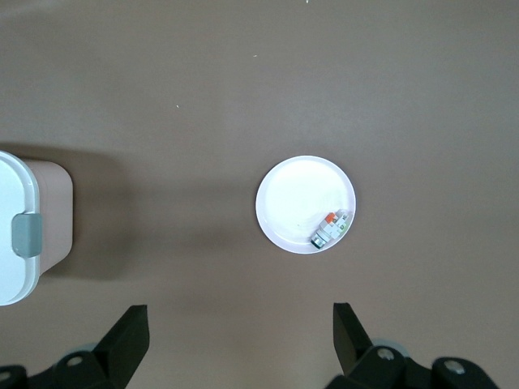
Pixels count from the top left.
Operator: For a straight-on approach to the plate at (296, 195), what lateral and vertical repositioning does the gripper need first in m? Number only. Count right and down as positive.
Robot: (0.081, -0.010)
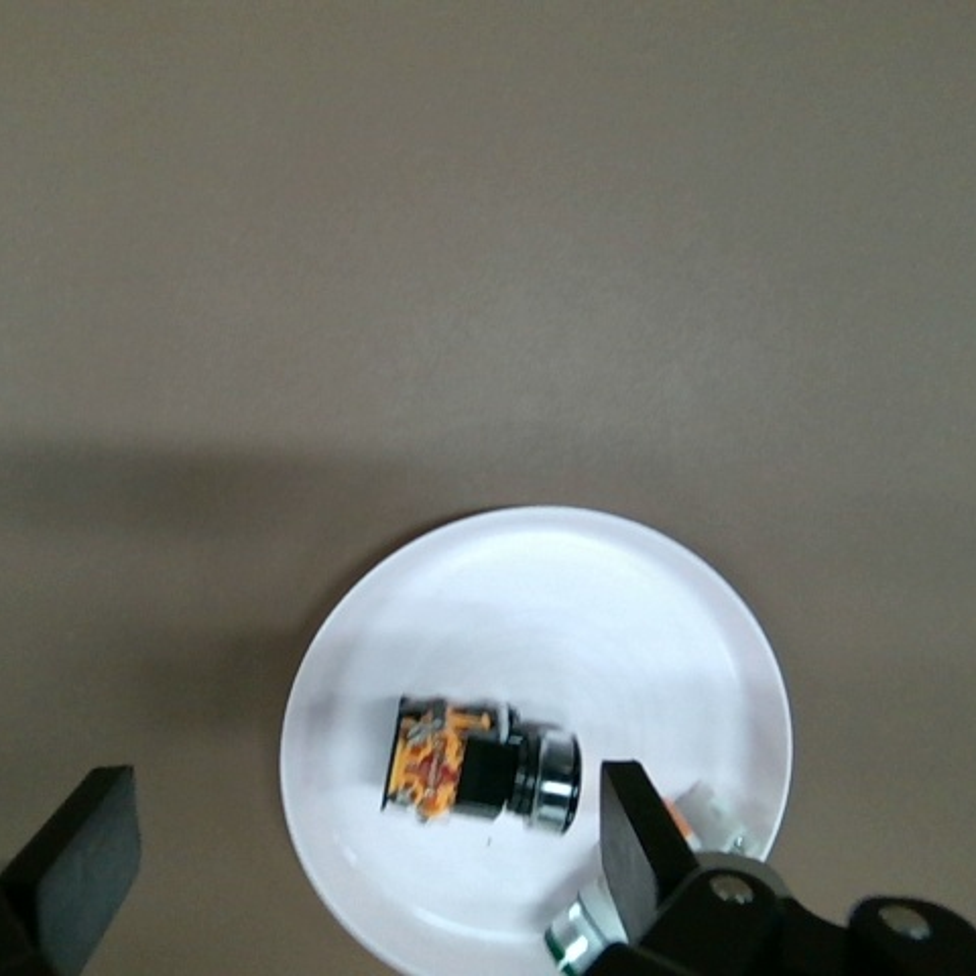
Operator: For a straight-on approach to the plate at (578, 602), what lateral and vertical repositioning does the gripper need first in m? Number only. Use signs: + is right and down.
Robot: (0.071, -0.003)
